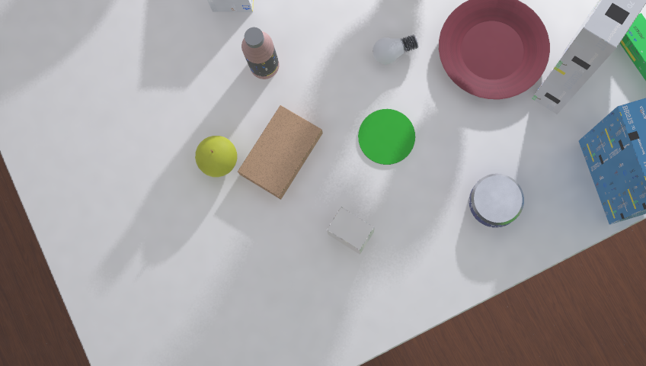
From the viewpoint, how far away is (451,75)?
1295 millimetres

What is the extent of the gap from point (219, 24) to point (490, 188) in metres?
0.55

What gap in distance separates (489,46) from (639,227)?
1057mm

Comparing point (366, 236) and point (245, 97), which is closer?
point (366, 236)

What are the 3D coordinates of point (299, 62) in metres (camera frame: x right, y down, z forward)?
(-0.040, -0.210, 1.336)

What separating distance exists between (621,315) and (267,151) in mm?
1271

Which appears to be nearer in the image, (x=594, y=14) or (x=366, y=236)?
(x=594, y=14)

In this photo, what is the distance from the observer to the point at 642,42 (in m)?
1.27

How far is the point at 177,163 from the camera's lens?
1313 millimetres

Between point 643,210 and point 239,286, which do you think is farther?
point 239,286

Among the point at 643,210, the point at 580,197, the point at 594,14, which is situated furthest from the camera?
the point at 580,197

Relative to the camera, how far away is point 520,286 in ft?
6.92

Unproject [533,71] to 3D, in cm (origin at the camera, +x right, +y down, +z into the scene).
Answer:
(35.5, -18.8, 129.4)

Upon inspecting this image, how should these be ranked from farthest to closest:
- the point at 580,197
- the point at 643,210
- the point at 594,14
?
the point at 580,197 > the point at 643,210 > the point at 594,14

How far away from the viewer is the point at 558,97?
1229 millimetres

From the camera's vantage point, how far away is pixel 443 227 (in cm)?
126.9

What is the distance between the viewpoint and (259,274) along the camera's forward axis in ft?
4.17

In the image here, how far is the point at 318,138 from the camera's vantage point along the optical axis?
1294 mm

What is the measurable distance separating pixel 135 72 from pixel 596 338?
142.8 centimetres

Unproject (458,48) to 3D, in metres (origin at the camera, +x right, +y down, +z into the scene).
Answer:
(0.233, -0.231, 1.319)

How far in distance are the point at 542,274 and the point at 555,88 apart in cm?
101.5

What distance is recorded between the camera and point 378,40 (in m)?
1.30

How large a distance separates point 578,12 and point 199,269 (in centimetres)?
78.1
